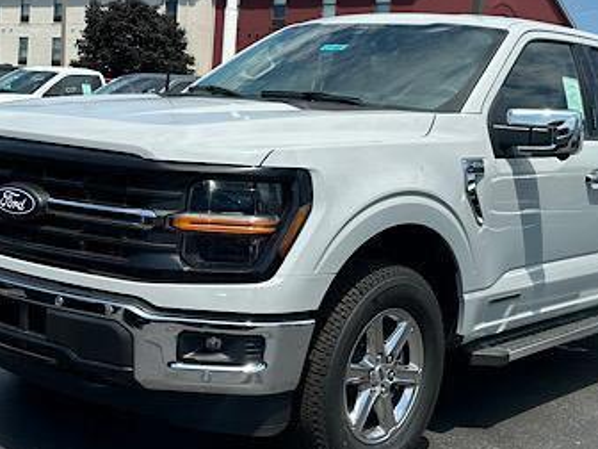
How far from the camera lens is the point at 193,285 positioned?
3.41 meters

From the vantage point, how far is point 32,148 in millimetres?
3755

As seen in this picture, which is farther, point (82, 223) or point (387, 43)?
point (387, 43)

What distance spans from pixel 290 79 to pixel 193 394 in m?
2.03

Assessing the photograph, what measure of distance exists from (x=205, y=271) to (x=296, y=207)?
0.38 meters

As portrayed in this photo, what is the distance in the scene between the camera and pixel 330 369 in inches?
143

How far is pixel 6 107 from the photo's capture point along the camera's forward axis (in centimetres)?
428

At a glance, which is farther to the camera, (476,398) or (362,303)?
(476,398)

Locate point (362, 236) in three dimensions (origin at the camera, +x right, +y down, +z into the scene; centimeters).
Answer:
(24, 4, 368)

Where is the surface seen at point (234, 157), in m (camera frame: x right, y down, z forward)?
(-0.22, -0.23, 3.40)

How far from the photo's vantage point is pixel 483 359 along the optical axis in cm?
438

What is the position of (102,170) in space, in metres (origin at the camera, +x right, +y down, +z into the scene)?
(-0.69, -0.19, 3.56)

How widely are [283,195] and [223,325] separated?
0.49 meters

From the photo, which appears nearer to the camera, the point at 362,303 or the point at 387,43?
the point at 362,303

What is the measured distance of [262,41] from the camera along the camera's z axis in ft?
18.6

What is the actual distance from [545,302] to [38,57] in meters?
69.7

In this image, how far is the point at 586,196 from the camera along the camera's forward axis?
5.03 m

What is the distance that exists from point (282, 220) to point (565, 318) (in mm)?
2302

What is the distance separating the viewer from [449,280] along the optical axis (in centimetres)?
429

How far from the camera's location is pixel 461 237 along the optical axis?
4.19 metres

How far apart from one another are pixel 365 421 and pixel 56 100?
2.00m
